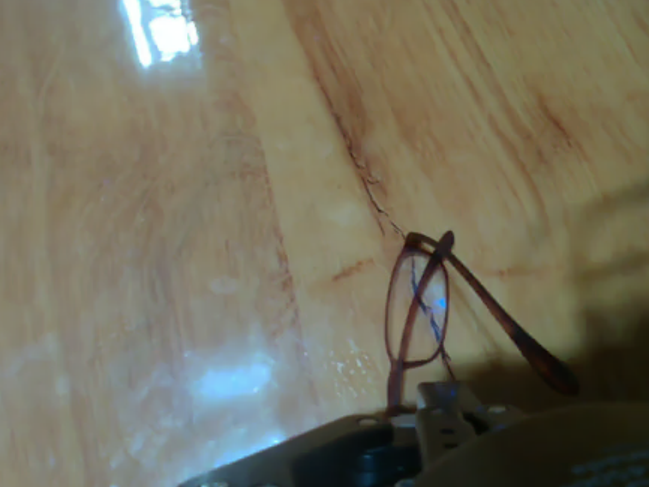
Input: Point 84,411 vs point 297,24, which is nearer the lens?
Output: point 84,411
